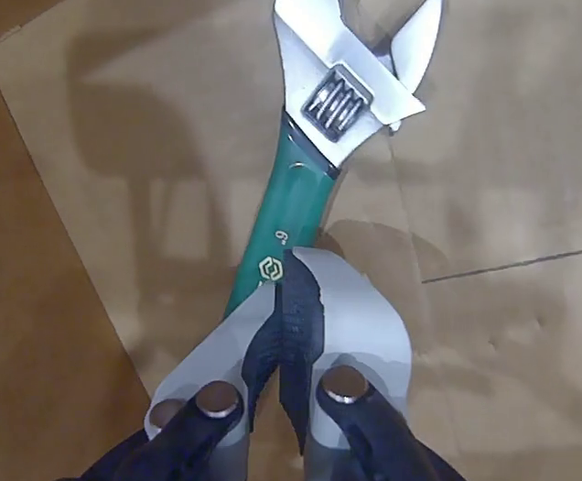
**Question:** I want to know how far the wrench located at (348, 85) is from the camera. Roughly is fine. Tell me briefly.
**Answer:** About 0.12 m from the camera.

**Question:** Which object lies further away from the lens, the point at (106, 102) or the point at (313, 278)? Tell me briefly.
**Answer:** the point at (106, 102)

**Question:** How long would a straight line from the point at (90, 16) to the wrench located at (348, 85) be? Roughly is fine. Tell me briefly.
**Answer:** About 0.08 m.

**Question:** In terms of depth, which comes first from the camera: the point at (258, 44) or the point at (247, 378)? Tell me briefly.
**Answer:** Closer: the point at (247, 378)

**Question:** Please report the distance between the lens and the point at (454, 30). Roughly is fine. Tell me briefly.
**Answer:** Looks like 0.11 m.

**Question:** What is the distance between the camera and the point at (90, 16)? Roughly is fine. Tell me briefly.
**Answer:** Roughly 0.13 m from the viewpoint.

